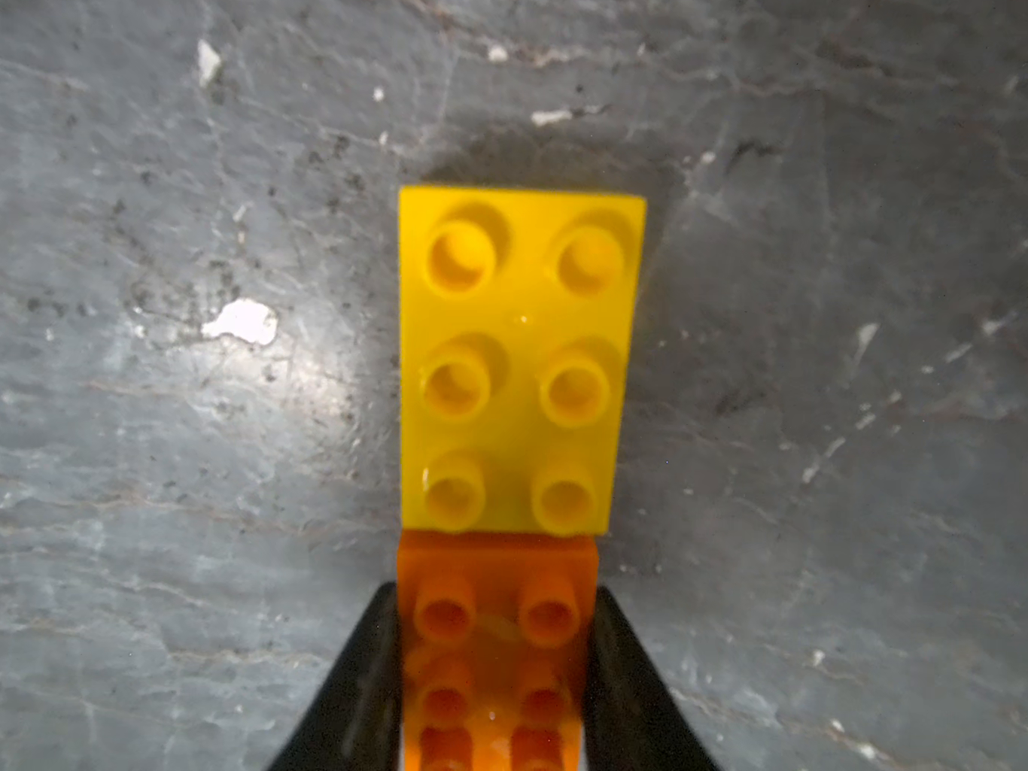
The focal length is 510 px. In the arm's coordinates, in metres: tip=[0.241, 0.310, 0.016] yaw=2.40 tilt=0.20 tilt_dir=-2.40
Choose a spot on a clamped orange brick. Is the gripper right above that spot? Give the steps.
Clamped orange brick: pixel (497, 656)
Spot straight below the gripper: (504, 609)
Gap right in the image ≈ -0.001 m
Gap up in the image ≈ 0.003 m
Image right, in the arm's axes = (cos(yaw), sin(yaw)) = (cos(2.40), sin(2.40)) = (-0.737, 0.675)
Image up, in the arm's axes = (-sin(yaw), cos(yaw)) = (-0.675, -0.737)
Move = gap right × image right + gap up × image up = -0.001 × (-0.737, 0.675) + 0.003 × (-0.675, -0.737) = (-0.001, -0.003) m
Goal = tip + move = (0.241, 0.310) + (-0.001, -0.003) = (0.240, 0.307) m
Length of the move = √((-0.001)² + (-0.003)²) = 0.003 m
Lined up (within 0.02 m)? 0.003 < 0.02, so yes
